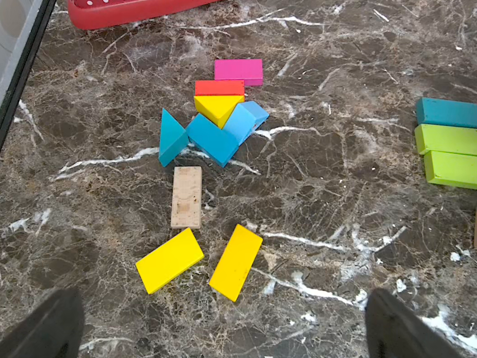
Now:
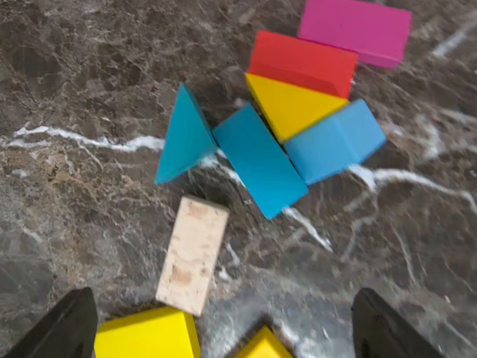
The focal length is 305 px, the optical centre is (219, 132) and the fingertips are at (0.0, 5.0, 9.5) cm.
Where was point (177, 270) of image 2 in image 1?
[180, 206]
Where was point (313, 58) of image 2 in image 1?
[224, 86]
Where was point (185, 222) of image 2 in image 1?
[179, 179]
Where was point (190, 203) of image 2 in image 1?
[179, 168]
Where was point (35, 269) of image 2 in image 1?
[85, 249]
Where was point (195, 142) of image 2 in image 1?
[177, 132]
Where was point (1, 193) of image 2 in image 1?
[53, 210]
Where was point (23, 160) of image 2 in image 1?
[67, 184]
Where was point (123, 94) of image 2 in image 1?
[127, 131]
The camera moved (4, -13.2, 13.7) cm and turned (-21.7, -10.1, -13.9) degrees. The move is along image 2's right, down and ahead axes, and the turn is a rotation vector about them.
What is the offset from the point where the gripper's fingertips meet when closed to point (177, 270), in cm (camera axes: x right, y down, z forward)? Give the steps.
Same point in image 1: (180, 206)
Lens distortion: small
Corrected for the turn = (180, 206) rotated by (21.7, 10.1, 13.9) degrees = (232, 85)
Disparity in y = 85 − 270 = -185 px
Pixels from centre = 85 − 132 = -47 px
Depth = (focal length × move down − pixels from centre × move ahead) ÷ disparity = (305 × (-13.2) − (-47) × 13.7) ÷ (-185) = (-4026 − (-643.9)) ÷ (-185) = -3382.1 ÷ (-185) = 18.3 cm
Right of the camera ≈ -2.5 cm
Down from the camera ≈ 7.8 cm
From the fingertips = (right, down, depth) − fingertips = (-2.5, 7.8, 18.3) − (0.0, 5.0, 9.5) = (-2.5, 2.8, 8.8) cm
Would the fingertips close on that exact spot? no
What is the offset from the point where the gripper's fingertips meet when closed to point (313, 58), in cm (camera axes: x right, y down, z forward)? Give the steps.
Same point in image 1: (224, 86)
Lens distortion: small
Corrected for the turn = (224, 86) rotated by (21.7, 10.1, 13.9) degrees = (312, -37)
Disparity in y = -37 − 58 = -95 px
Pixels from centre = -37 − 132 = -169 px
Depth = (focal length × move down − pixels from centre × move ahead) ÷ disparity = (305 × (-13.2) − (-169) × 13.7) ÷ (-95) = (-4026 − (-2315.3)) ÷ (-95) = -1710.7 ÷ (-95) = 18.0 cm
Right of the camera ≈ 5.6 cm
Down from the camera ≈ -4.1 cm
From the fingertips = (right, down, depth) − fingertips = (5.6, -4.1, 18.0) − (0.0, 5.0, 9.5) = (5.6, -9.1, 8.5) cm
Would the fingertips close on that exact spot? no
